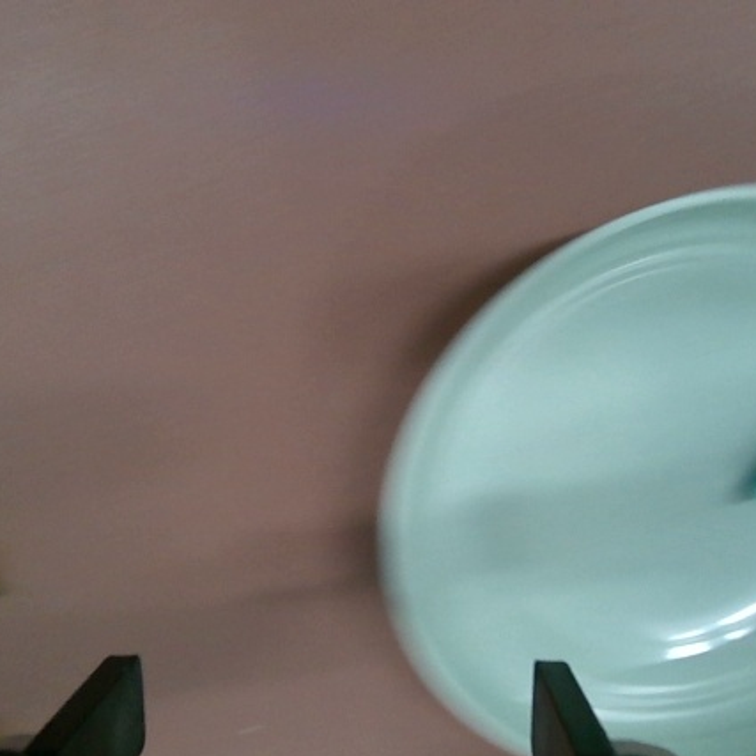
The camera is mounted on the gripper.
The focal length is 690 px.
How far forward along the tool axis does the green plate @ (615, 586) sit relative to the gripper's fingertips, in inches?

2.9 inches

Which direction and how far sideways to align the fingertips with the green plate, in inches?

3.6 inches right

